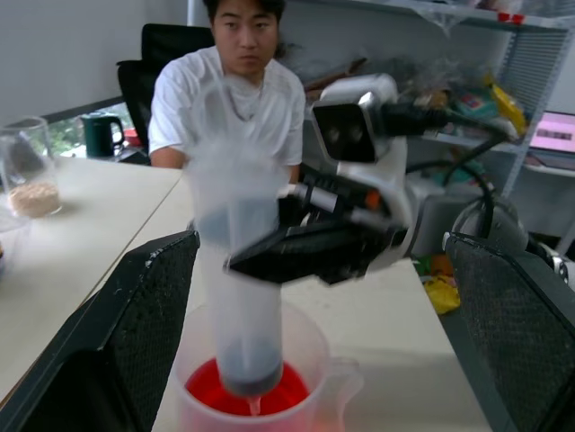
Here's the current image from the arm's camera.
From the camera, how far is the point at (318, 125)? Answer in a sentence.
Judging by eye, the point at (318, 125) is 0.215 m from the camera.
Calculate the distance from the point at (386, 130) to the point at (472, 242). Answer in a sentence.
A straight line from the point at (386, 130) to the point at (472, 242) would be 0.121 m long.
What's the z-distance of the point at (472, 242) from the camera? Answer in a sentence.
From the viewpoint of this photo, the point at (472, 242) is 0.090 m away.
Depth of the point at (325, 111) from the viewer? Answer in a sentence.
The depth of the point at (325, 111) is 0.205 m.
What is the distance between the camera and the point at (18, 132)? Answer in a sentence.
From where the picture was taken, the point at (18, 132) is about 0.443 m away.
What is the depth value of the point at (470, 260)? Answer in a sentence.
The picture puts the point at (470, 260) at a depth of 0.088 m.
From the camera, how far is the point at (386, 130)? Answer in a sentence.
The scene depth at the point at (386, 130) is 0.197 m.
